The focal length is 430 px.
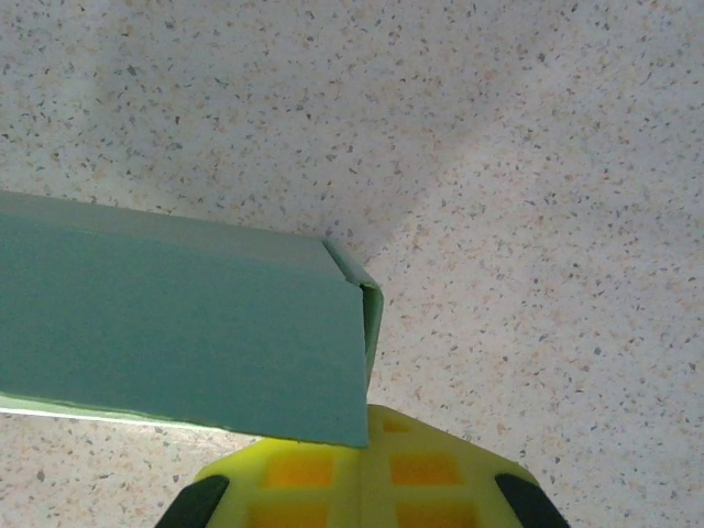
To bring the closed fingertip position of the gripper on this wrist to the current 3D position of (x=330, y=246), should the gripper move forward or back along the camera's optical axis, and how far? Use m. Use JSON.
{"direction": "forward", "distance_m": 0.081}

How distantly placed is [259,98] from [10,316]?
5.79 inches

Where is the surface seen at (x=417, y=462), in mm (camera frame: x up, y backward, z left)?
(-33, -72, -11)

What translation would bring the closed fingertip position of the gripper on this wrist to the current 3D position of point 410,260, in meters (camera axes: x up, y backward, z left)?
(0.039, -0.111, -0.026)

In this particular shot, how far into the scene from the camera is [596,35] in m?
0.203

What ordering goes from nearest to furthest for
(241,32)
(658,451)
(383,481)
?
1. (383,481)
2. (241,32)
3. (658,451)

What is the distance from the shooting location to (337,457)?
7.1 cm

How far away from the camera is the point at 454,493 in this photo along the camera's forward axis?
0.197ft

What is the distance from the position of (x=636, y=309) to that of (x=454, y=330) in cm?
9.2

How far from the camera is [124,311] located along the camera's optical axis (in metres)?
0.085

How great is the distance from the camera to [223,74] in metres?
0.195

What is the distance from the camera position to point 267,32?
0.641ft

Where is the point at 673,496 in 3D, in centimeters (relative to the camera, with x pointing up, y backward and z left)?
(-11.6, -21.7, -16.3)

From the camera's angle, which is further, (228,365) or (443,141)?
(443,141)

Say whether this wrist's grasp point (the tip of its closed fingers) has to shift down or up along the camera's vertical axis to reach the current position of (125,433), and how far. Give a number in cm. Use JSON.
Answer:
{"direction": "down", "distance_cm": 4.3}

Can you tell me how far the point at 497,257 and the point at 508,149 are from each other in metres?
0.052

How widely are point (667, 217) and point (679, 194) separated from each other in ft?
0.042

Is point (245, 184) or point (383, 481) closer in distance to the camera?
point (383, 481)

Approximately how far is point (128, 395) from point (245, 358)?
0.82 inches

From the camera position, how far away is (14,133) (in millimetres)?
192

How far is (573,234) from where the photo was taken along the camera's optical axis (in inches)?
8.18

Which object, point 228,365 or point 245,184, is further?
point 245,184

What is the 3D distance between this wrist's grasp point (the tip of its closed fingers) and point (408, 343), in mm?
116

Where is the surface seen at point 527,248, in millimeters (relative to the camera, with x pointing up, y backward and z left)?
(10, -207, -84)

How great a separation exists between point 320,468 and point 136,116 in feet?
0.606

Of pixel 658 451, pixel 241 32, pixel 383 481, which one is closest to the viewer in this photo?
pixel 383 481

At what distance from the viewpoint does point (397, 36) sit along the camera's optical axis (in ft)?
0.651
